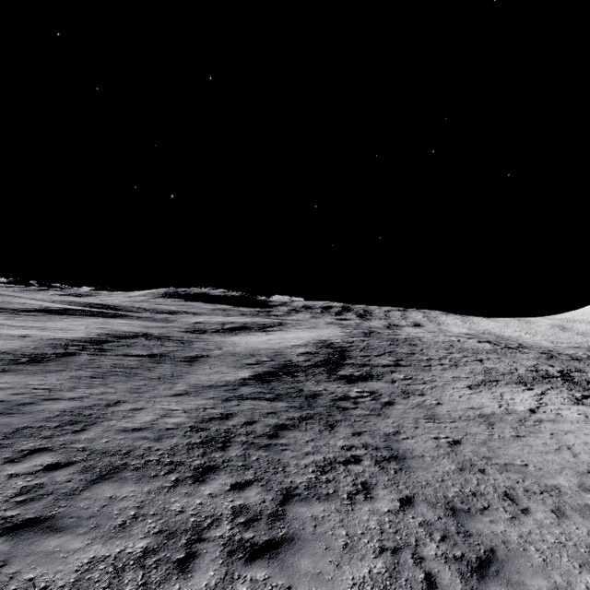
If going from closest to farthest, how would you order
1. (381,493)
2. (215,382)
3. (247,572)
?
(247,572), (381,493), (215,382)

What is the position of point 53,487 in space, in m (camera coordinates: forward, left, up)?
(5.95, 4.88, -3.88)

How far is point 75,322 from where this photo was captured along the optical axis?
29.5 meters

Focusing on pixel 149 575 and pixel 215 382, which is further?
pixel 215 382

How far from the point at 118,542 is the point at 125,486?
1622 mm

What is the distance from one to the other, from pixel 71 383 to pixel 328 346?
73.7ft

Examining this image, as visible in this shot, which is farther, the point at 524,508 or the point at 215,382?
the point at 215,382

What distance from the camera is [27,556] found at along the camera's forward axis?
14.4 ft

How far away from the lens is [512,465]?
10188mm

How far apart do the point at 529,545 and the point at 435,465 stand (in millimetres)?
3344

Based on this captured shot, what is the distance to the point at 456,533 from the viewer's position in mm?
6414

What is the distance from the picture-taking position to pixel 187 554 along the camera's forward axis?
4.86m

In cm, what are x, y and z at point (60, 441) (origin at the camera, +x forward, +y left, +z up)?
(777, 618, -385)

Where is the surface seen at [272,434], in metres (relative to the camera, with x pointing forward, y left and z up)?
(10.32, 0.79, -4.89)

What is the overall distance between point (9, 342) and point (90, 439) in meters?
15.2

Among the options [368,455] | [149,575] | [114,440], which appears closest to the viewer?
[149,575]

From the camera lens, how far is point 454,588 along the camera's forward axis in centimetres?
498

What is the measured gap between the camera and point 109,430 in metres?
8.72

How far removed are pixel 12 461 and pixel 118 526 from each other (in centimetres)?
354

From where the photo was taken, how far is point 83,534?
4.94 meters

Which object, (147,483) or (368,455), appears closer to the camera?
(147,483)

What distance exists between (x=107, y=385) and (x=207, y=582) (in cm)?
1088

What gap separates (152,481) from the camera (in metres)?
6.64
